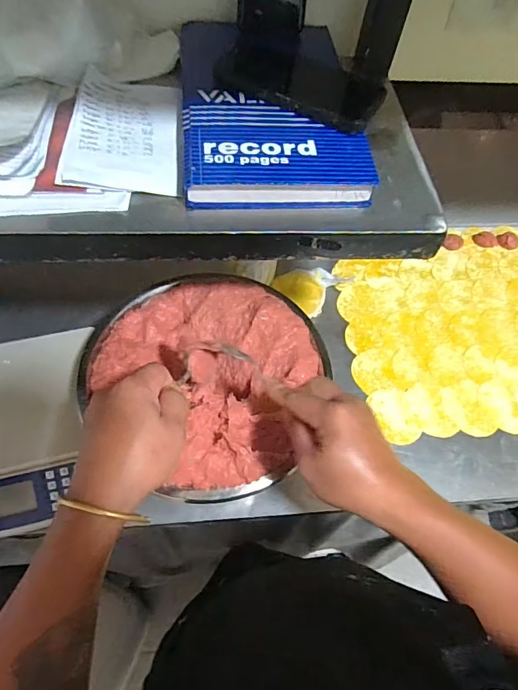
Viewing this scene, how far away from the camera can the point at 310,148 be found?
0.407 metres

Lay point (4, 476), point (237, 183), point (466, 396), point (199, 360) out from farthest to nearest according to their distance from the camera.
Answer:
point (466, 396), point (4, 476), point (199, 360), point (237, 183)

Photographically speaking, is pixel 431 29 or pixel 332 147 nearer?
pixel 332 147

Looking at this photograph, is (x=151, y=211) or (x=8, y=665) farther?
(x=151, y=211)

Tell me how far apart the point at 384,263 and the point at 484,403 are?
28.8 cm

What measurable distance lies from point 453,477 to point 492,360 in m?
0.213

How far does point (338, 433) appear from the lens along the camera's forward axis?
0.349 metres

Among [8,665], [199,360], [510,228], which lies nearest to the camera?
[8,665]

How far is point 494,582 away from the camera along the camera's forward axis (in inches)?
12.56

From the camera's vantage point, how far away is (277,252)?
0.410 meters

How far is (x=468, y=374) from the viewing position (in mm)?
675

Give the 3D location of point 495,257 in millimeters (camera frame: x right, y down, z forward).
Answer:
(435, -161, 800)

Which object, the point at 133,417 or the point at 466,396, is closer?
the point at 133,417

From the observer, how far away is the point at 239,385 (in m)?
0.517

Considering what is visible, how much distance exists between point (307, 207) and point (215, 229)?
0.089m

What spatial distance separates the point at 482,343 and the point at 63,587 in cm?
66.7

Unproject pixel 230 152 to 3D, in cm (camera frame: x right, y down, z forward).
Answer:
(-2.6, -17.5, 39.4)

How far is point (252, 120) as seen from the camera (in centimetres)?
42.1

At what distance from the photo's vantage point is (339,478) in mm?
349

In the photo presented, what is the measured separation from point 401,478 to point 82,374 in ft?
1.167

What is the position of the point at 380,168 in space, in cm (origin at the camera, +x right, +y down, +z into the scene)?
(12.4, -18.0, 44.2)

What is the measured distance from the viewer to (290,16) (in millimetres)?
501

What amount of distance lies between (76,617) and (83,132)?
407 millimetres
